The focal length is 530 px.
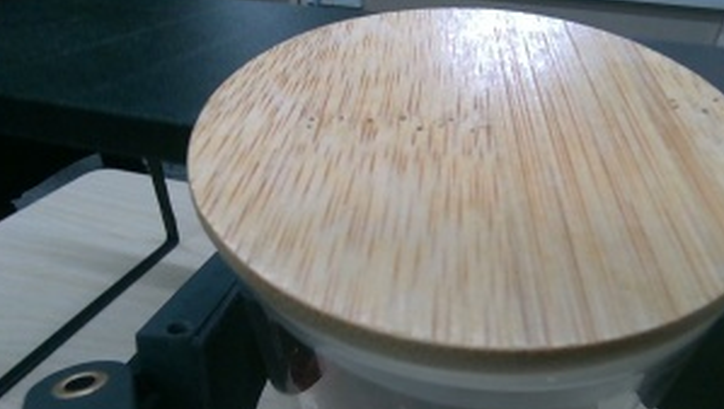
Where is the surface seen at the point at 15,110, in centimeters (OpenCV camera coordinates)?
(-11.8, -3.2, 19.1)

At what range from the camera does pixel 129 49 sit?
9.64 inches

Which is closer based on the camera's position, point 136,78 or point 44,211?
point 136,78

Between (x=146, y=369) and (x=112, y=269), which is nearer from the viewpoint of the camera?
(x=146, y=369)

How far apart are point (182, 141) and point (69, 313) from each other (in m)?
0.282

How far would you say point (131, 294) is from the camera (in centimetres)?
40.6

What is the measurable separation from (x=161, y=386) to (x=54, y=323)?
0.366 meters

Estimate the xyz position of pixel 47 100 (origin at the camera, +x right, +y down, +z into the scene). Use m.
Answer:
(-0.105, -0.035, 0.186)

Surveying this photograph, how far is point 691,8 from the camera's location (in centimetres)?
124.5

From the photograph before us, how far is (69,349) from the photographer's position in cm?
35.7

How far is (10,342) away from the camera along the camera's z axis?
1.186 feet

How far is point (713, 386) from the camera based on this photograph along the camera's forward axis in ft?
0.228

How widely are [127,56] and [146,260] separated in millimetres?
243

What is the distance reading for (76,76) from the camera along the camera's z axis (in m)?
0.211

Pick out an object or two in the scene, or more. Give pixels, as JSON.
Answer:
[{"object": "lid", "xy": [483, 170]}]

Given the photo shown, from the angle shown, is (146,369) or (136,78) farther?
(136,78)

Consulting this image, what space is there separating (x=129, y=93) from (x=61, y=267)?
0.974 ft

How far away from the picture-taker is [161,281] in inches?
16.41
